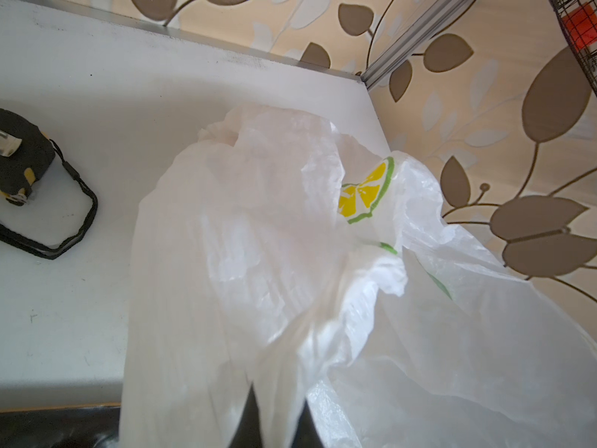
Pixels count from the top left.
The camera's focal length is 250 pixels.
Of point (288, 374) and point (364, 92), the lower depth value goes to point (288, 374).
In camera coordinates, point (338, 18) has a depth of 482 mm.
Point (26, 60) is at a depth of 233 mm.
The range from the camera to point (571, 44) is 378 mm.
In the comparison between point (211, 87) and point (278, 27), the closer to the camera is point (211, 87).
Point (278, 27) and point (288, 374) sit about 525 mm from each other.
